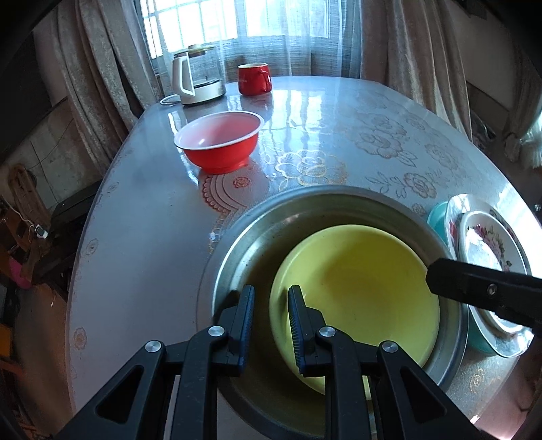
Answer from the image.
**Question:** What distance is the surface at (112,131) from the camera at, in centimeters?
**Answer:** That's 73cm.

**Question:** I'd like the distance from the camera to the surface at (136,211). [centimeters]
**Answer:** 23cm or so.

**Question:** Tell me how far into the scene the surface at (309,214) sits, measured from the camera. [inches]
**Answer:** The surface at (309,214) sits about 6in away.

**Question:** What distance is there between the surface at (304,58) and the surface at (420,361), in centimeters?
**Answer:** 119cm or so.

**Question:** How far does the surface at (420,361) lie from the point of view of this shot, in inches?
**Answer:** The depth is 3in.

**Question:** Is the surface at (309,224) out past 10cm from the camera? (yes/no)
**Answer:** yes

